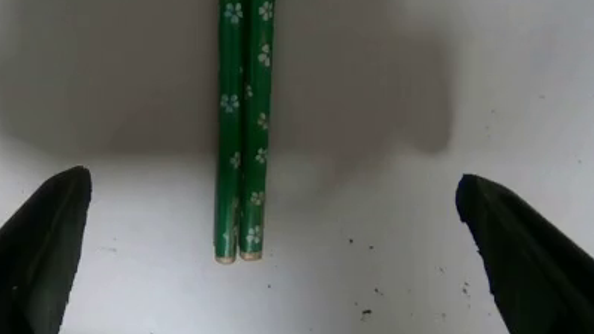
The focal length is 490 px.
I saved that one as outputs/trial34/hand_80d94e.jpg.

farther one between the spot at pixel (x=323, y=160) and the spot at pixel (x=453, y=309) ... the spot at pixel (x=453, y=309)
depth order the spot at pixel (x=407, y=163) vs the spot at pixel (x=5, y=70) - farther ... the spot at pixel (x=407, y=163)
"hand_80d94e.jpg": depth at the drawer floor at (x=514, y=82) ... 15.4 centimeters
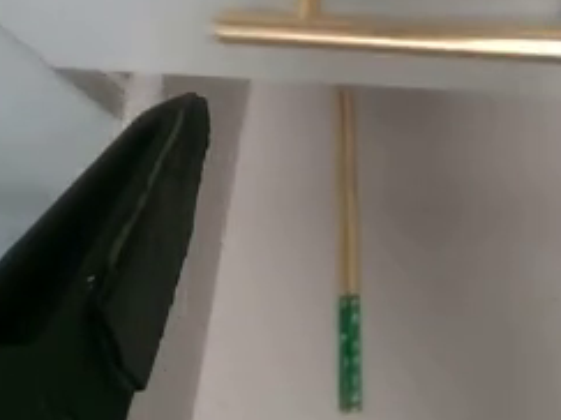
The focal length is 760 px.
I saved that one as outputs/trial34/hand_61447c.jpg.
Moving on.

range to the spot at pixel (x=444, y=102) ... 52.9 centimeters
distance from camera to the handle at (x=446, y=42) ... 24.2 centimeters
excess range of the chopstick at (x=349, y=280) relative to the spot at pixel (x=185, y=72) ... 13.3 centimeters
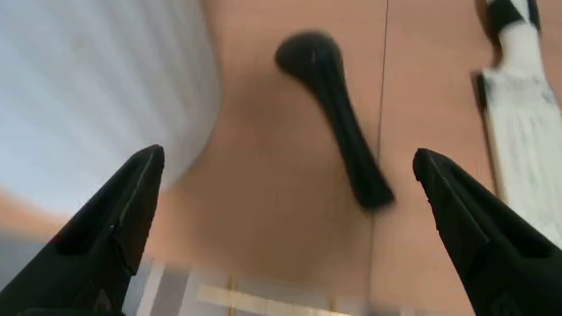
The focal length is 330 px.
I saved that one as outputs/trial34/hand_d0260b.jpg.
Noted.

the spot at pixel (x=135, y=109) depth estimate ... 16.1 centimeters
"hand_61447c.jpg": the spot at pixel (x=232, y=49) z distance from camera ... 34.8 centimeters
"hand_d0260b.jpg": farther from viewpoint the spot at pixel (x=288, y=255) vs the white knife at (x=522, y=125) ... the white knife at (x=522, y=125)
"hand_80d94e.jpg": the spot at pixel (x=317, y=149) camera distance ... 14.9 centimeters
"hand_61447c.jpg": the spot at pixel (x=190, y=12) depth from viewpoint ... 31.8 centimeters
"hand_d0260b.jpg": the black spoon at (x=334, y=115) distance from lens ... 25.4 centimeters
